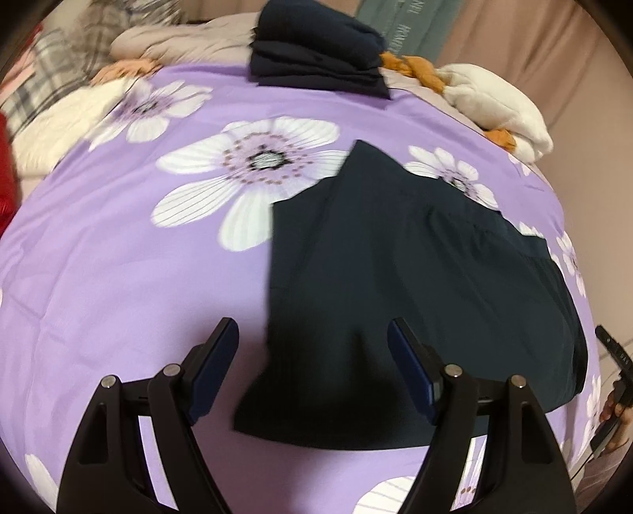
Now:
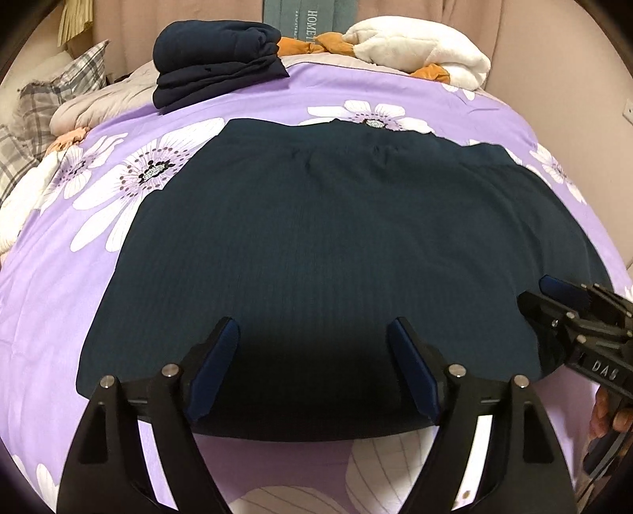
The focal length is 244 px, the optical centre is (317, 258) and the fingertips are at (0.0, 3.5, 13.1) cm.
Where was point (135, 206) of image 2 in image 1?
[256, 200]
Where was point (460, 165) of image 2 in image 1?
[519, 255]
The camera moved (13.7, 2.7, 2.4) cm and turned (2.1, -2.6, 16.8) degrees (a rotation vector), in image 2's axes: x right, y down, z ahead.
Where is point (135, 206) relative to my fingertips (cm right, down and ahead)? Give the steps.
Match in image 1: (256, 200)
Lens distortion: too large to triangulate
Depth ≈ 20.7 cm
Right of the camera ≈ -19.8 cm
Down from the camera ≈ -5.7 cm
From the fingertips = (right, down, depth) - fingertips = (-19.8, -5.7, 20.7) - (0.0, 3.5, 13.1) = (-19.8, -9.2, 7.6) cm
Between the fingers? no
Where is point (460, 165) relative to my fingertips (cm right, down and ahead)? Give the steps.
Match in image 1: (519, 255)
Lens distortion: too large to triangulate
Depth ≈ 23.4 cm
Right of the camera ≈ 16.7 cm
Down from the camera ≈ -10.9 cm
From the fingertips = (right, down, depth) - fingertips = (16.7, -10.9, 23.4) - (0.0, 3.5, 13.1) = (16.7, -14.4, 10.3) cm
Between the fingers? no
